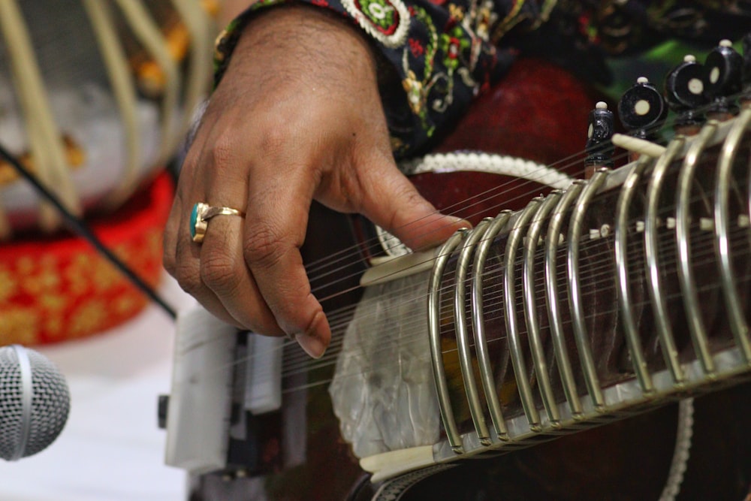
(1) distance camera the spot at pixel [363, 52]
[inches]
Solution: 27.2 inches
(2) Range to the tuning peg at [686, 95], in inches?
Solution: 21.4 inches
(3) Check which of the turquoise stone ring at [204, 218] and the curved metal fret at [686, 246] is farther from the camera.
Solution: The turquoise stone ring
